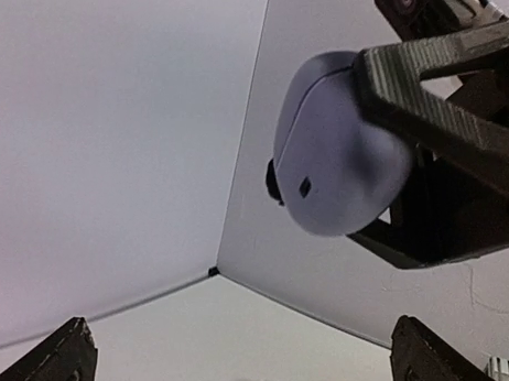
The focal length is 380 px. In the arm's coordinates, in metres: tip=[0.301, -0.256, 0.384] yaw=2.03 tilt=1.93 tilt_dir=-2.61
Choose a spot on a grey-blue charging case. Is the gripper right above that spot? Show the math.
Grey-blue charging case: at (334, 151)
Where the gripper would land: below the picture
Offset right in the picture ≈ 0.014 m
Offset up in the picture ≈ 0.003 m
Picture right, in the arm's axes = (cos(yaw), sin(yaw)) = (cos(2.03), sin(2.03)) = (-0.443, 0.896)
Picture up, in the arm's axes = (-sin(yaw), cos(yaw)) = (-0.896, -0.443)
Move = offset right × picture right + offset up × picture up = 0.014 × (-0.443, 0.896) + 0.003 × (-0.896, -0.443) = (-0.009, 0.011) m
Goal = tip + move = (0.301, -0.256) + (-0.009, 0.011) = (0.292, -0.245) m
Distance to move = √((-0.009)² + 0.011²) = 0.014 m
Lined up (within 0.02 m)? 0.014 < 0.02, so yes
